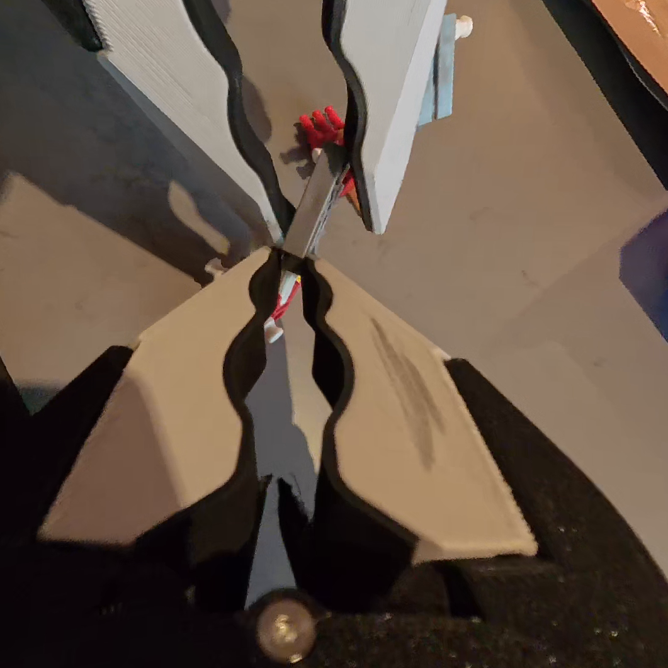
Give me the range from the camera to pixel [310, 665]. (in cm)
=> 5.2 cm
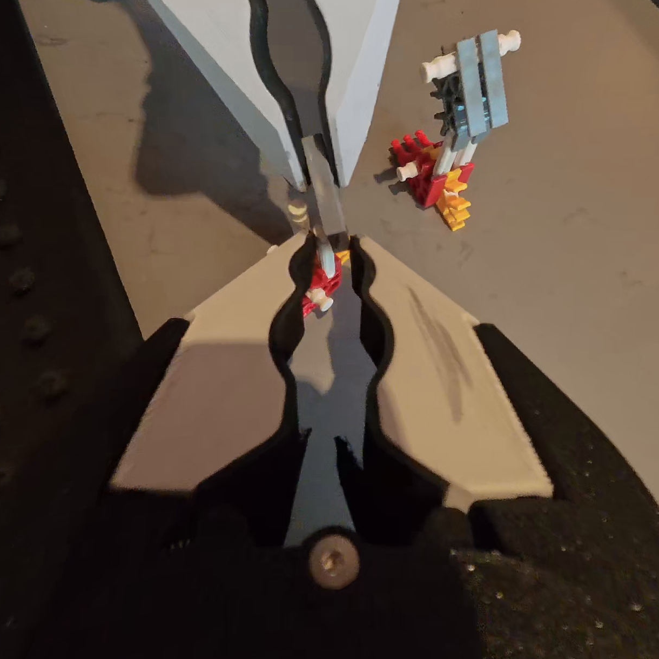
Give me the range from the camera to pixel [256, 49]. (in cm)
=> 10.1 cm
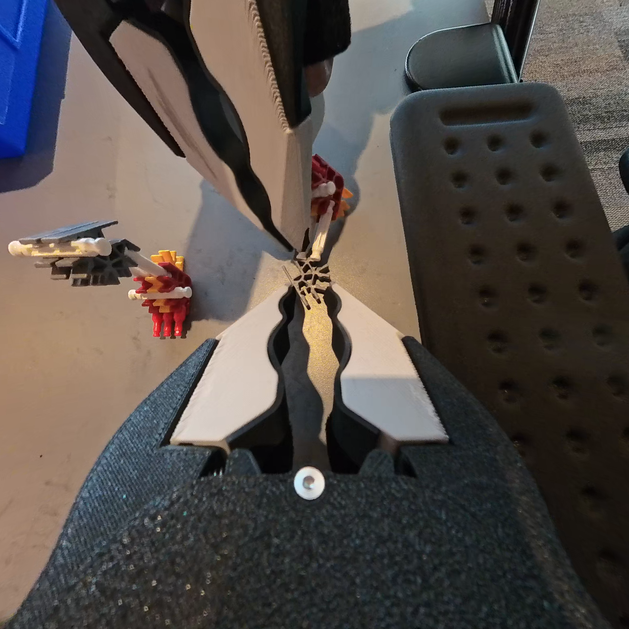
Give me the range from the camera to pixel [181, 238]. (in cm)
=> 16.9 cm
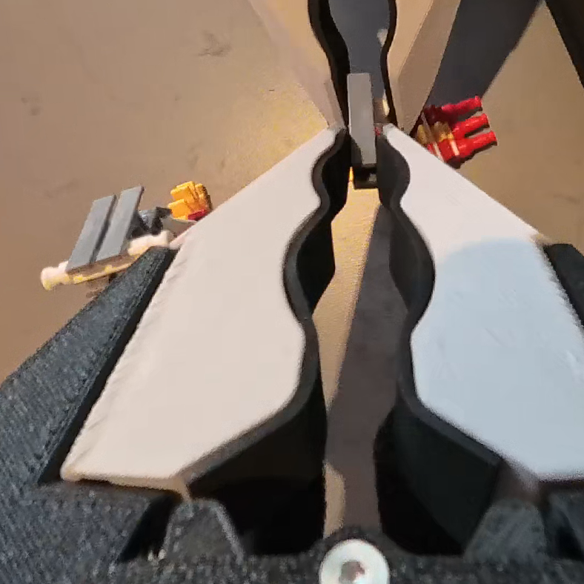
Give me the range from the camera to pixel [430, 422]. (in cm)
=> 7.1 cm
